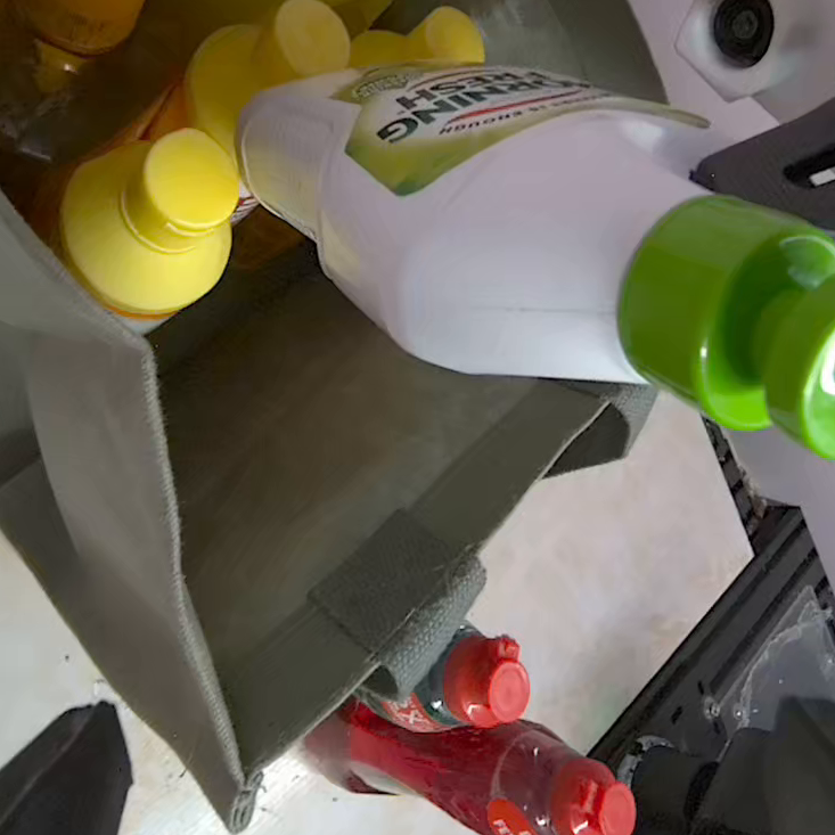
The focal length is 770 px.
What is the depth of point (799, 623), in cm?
74.5
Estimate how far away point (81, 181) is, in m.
0.24
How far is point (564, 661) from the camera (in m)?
0.57
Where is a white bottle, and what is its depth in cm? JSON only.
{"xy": [513, 224], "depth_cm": 13.5}
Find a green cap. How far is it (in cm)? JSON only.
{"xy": [770, 334], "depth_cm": 10.6}
